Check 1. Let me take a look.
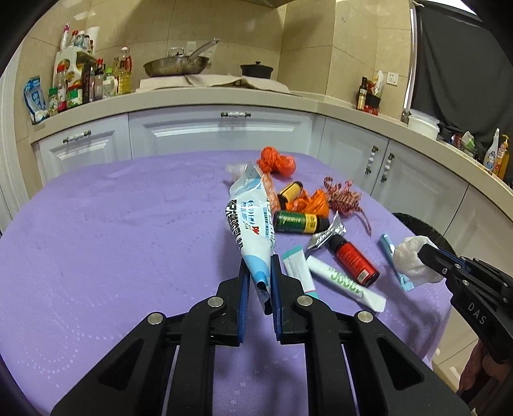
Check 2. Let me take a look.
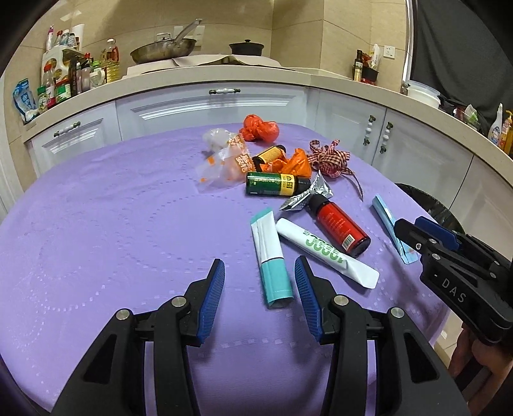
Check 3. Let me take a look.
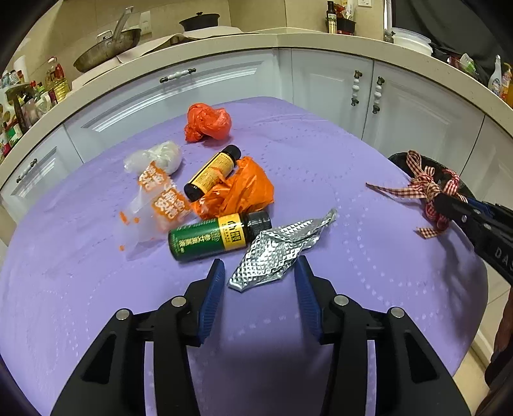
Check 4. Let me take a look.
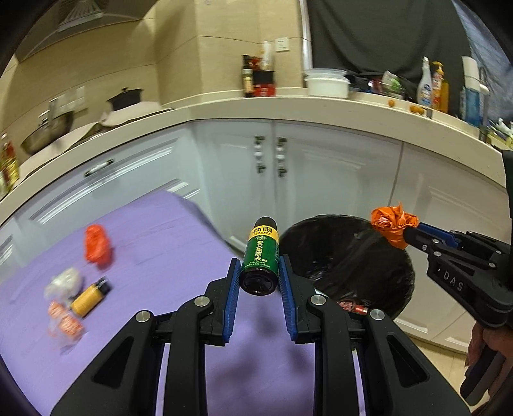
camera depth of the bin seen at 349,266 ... 15.8 inches.
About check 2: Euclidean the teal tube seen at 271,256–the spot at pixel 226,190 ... 4.3 inches.
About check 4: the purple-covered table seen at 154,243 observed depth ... 10.6 inches.
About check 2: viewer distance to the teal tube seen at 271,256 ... 5.3 inches.
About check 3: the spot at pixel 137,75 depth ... 14.7 inches.
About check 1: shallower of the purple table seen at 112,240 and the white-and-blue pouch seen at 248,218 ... The white-and-blue pouch.
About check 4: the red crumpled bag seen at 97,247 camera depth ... 8.3 inches.
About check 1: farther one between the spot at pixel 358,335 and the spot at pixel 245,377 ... The spot at pixel 245,377.
